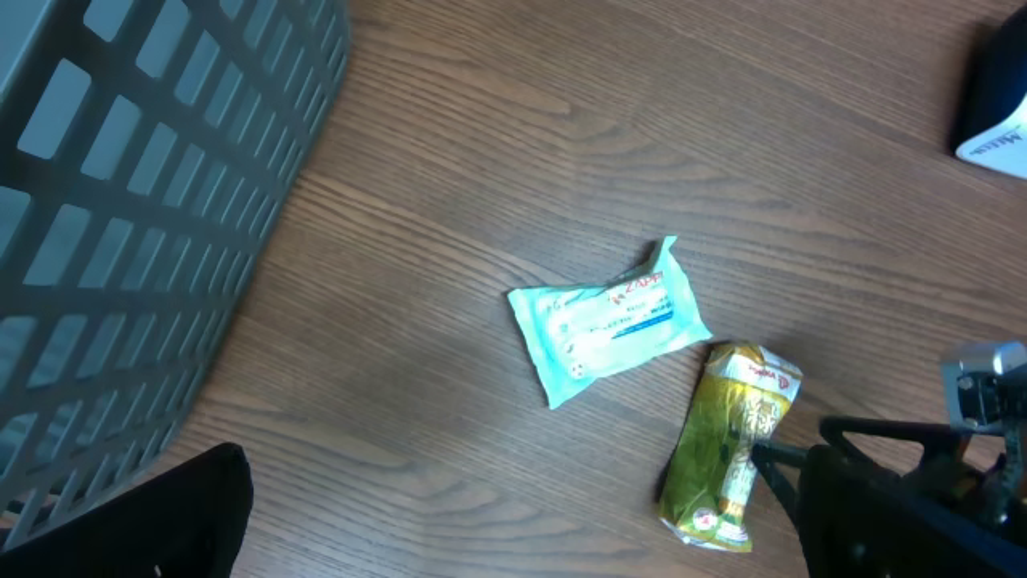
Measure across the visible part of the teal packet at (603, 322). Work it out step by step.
Real size ≈ 12.3 cm
Opposite edges: (529, 351), (690, 289)
Size in the image = √((690 − 529)² + (351 − 289)²) = 173 px
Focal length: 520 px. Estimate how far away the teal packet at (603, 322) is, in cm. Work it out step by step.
Distance from the camera = focal length × real size / size in the image = 520 × 12.3 / 173 = 37.0 cm
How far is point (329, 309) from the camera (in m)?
0.363
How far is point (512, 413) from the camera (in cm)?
37.2
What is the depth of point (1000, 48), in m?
0.398
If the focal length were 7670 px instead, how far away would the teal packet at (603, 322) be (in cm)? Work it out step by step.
Distance from the camera = focal length × real size / size in the image = 7670 × 12.3 / 173 = 545.3 cm
